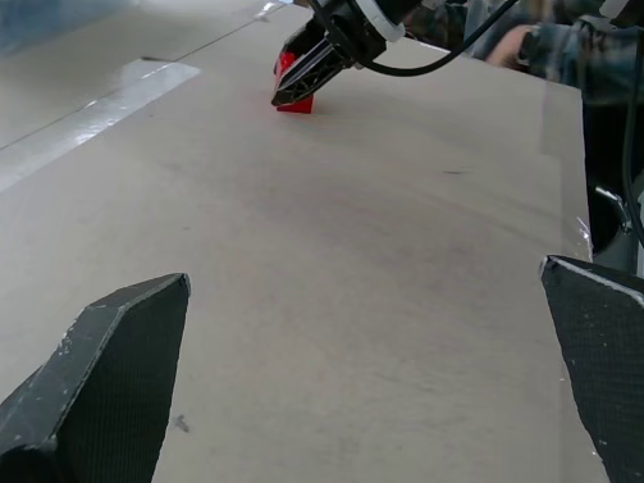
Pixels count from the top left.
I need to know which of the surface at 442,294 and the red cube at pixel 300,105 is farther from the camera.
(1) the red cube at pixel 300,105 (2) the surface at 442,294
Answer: 1
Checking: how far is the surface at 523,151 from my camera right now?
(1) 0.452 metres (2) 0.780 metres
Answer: 1
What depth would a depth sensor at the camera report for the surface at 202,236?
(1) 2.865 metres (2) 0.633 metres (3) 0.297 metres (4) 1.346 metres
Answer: 3
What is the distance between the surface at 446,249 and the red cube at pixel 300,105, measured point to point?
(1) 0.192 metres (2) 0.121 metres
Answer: 1
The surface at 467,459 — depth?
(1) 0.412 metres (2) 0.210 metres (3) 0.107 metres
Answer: 2
